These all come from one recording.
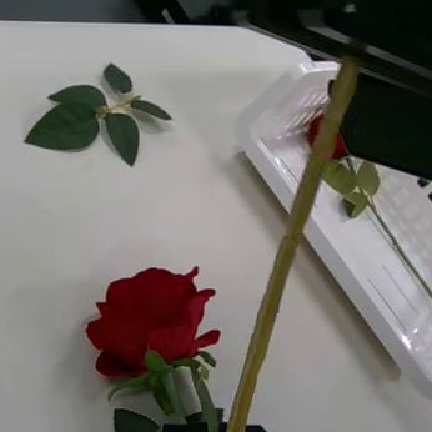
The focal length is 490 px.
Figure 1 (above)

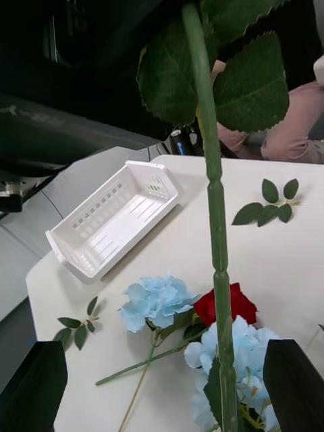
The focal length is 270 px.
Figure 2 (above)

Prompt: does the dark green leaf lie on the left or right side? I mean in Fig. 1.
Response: Left

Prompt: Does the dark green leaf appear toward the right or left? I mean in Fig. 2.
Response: Right

